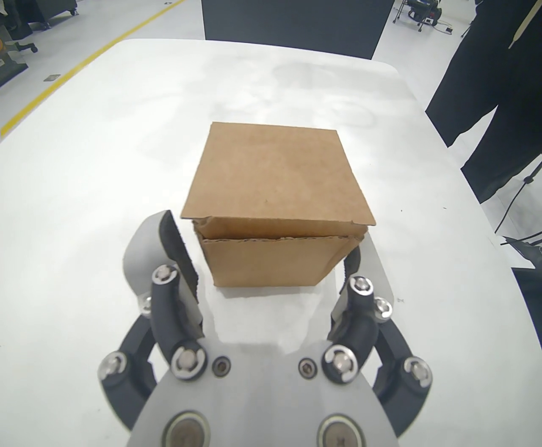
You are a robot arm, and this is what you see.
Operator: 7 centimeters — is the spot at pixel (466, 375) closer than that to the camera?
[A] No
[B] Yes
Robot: [A] No
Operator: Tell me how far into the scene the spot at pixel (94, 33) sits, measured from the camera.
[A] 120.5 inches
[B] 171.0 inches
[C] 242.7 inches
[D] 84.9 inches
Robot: [D] 84.9 inches
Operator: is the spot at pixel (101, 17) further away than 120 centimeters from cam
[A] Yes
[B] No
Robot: [A] Yes
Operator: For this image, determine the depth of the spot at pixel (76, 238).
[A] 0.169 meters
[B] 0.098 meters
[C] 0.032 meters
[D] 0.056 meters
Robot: [A] 0.169 meters
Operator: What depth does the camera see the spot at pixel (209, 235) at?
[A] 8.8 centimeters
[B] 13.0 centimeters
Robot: [A] 8.8 centimeters
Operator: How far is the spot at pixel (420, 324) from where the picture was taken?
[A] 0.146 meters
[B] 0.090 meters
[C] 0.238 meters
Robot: [A] 0.146 meters
